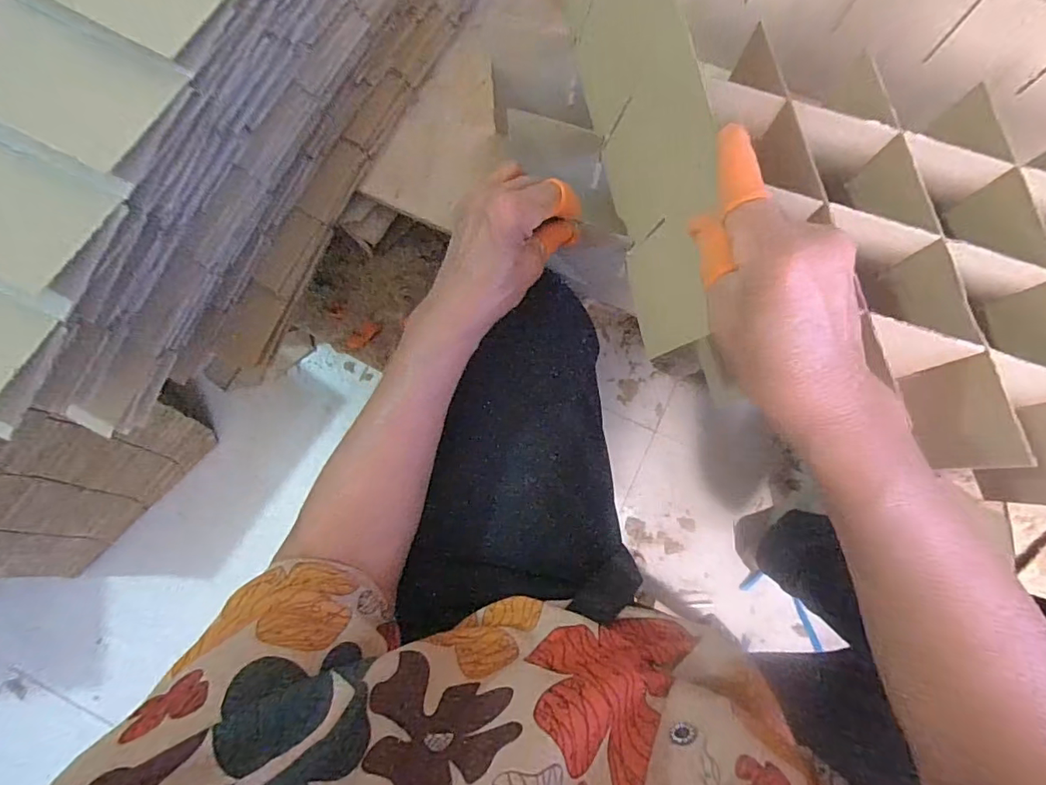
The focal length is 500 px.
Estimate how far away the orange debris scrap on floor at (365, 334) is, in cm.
60.0
